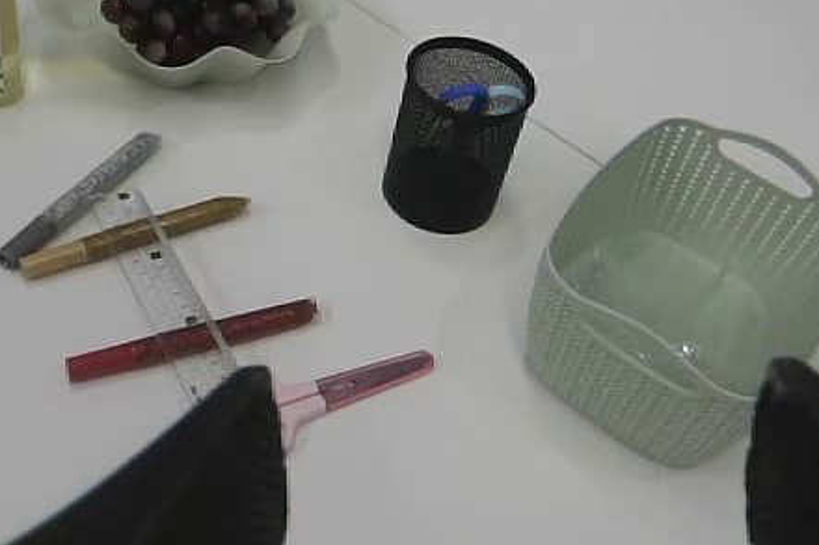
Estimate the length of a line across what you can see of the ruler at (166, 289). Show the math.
Physical size ≈ 3.1 cm
Edges: (139, 305), (190, 277)
Size in the image = √((190 − 139)² + (305 − 277)²) = 58 px
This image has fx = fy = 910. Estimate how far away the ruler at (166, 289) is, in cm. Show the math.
Distance from the camera = focal length × physical size ÷ size in the image = 910 × 3.1 ÷ 58 = 48.6 cm
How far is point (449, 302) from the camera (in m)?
0.565
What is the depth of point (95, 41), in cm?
59.7
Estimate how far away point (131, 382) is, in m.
0.470
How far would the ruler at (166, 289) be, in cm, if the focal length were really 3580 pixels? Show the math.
Distance from the camera = focal length × physical size ÷ size in the image = 3580 × 3.1 ÷ 58 = 191.3 cm
